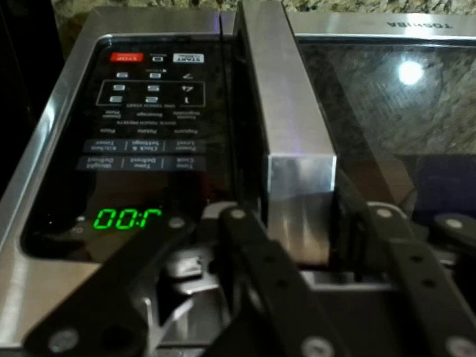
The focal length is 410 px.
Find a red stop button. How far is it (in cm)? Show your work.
Pixel: (119, 56)
Edges: (111, 57), (142, 57)
Apparent size = 142 - 111 = 31 px
Real size ≈ 2.0 cm
Depth = focal length · real size / apparent size = 410 · 2.0 / 31 = 26.5 cm
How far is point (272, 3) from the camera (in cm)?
23.8
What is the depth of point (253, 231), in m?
0.116
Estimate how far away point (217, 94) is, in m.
0.233
